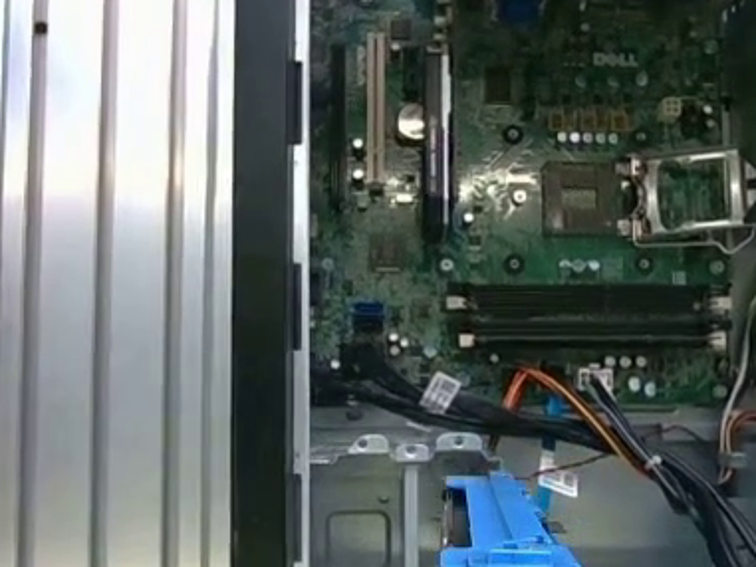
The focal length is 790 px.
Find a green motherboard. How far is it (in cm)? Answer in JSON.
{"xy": [487, 244], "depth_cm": 44.6}
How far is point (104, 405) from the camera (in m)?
0.44
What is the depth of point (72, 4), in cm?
45.6
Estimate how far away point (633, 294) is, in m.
0.44
